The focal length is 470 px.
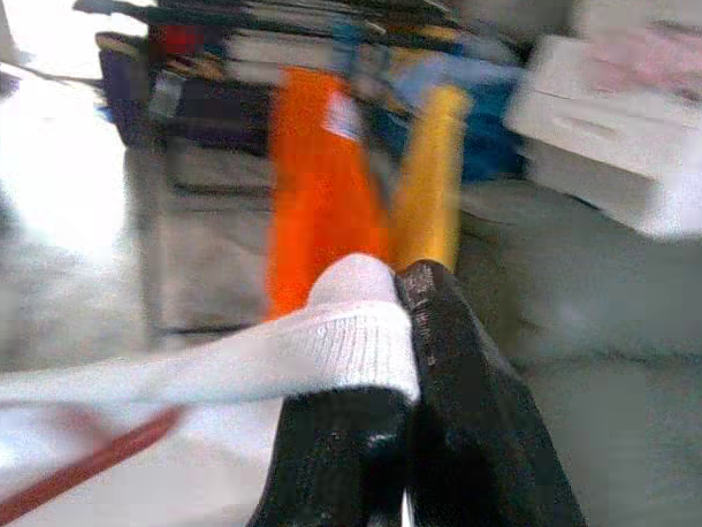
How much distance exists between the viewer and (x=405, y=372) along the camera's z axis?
0.202 ft

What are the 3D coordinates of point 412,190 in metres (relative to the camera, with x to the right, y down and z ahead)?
(0.085, -0.101, 0.643)

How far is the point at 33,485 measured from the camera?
136 mm

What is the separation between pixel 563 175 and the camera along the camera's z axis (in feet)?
2.977

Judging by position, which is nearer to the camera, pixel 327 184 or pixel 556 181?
pixel 327 184

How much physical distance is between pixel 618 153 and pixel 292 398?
0.883m

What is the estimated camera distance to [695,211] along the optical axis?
2.741 feet

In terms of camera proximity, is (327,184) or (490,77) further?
(490,77)

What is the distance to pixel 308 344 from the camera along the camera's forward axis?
0.213ft

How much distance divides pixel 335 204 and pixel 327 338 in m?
0.568

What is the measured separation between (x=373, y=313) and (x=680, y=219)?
3.178 feet

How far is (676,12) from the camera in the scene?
87.5 centimetres

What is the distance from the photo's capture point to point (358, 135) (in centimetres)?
58.9

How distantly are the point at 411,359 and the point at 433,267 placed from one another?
2.7 centimetres

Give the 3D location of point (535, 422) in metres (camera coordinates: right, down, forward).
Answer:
(0.024, 0.021, 0.061)

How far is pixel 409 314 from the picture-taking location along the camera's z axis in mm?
73

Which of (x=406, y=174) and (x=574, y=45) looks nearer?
(x=406, y=174)

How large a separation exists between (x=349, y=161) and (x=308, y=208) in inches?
3.72

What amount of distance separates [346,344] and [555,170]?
96.8 cm

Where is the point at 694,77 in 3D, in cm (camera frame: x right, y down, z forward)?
(53.1, -28.8, 71.7)

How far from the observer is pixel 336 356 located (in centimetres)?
6.2
